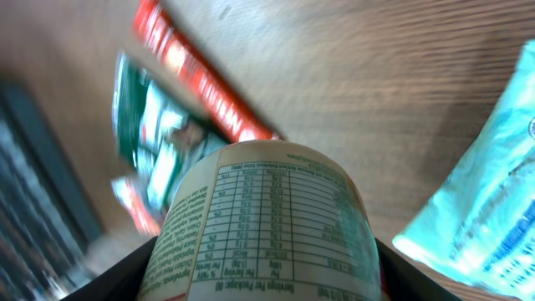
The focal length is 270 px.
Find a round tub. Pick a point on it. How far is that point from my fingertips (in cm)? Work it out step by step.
Where the fingertips would meet: at (264, 249), depth ≈ 9.5 cm
Round tub: at (267, 212), depth ≈ 6.7 cm
Ahead = object depth - fingertip depth = 6.7 - 9.5 = -2.8 cm
Right of the fingertips ≈ 0.1 cm
Down from the fingertips ≈ -1.9 cm
Distance = √(ahead² + right² + down²) = √((-2.8)² + 0.1² + (-1.9)²) = 3.4 cm
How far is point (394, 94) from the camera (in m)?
0.15
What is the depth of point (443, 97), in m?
0.14
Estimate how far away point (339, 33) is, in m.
0.15
